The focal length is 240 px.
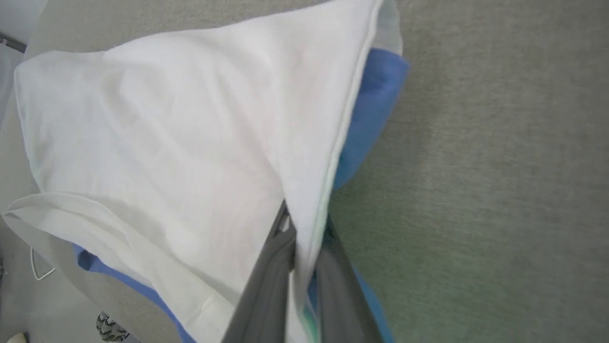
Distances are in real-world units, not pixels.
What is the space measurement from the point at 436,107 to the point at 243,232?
12.8 centimetres

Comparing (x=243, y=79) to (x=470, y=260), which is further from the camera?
(x=243, y=79)

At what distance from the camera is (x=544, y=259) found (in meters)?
0.096

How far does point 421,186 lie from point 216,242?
0.412ft

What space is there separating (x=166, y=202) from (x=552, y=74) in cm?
23.7

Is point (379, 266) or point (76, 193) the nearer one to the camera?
point (379, 266)

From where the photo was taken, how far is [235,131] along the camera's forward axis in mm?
145

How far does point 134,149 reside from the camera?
0.179 meters

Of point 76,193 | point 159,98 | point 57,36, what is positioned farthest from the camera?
point 57,36

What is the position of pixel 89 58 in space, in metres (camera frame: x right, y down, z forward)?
(-0.205, -0.109, 0.216)

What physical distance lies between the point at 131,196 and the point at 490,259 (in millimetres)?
235

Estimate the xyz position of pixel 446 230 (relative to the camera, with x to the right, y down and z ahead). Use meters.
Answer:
(0.069, 0.028, 0.111)

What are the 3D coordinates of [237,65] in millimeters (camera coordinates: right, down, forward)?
(-39, -64, 140)

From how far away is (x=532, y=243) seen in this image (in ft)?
0.322

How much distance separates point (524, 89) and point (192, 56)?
0.189 metres

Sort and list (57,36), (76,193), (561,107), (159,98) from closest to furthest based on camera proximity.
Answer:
(561,107)
(159,98)
(76,193)
(57,36)

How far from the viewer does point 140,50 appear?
18.1 centimetres

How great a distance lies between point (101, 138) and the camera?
197 millimetres

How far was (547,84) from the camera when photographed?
10.4cm

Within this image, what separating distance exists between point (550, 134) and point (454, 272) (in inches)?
3.02

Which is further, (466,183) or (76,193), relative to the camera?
(76,193)

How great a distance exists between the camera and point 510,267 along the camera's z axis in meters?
0.100

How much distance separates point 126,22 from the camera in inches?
9.38
